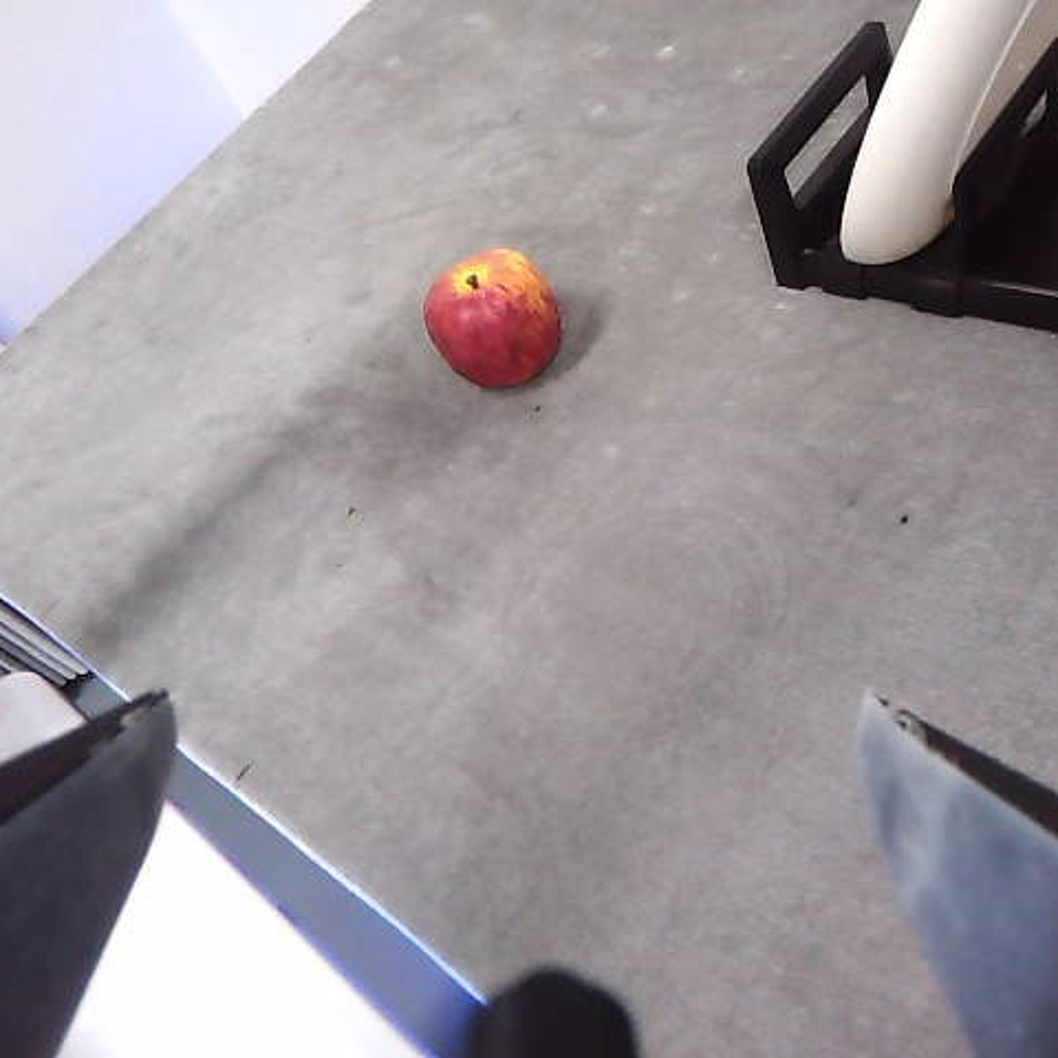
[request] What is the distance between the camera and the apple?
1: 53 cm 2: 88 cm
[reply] 1
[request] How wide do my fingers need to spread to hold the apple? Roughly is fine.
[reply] 7 cm
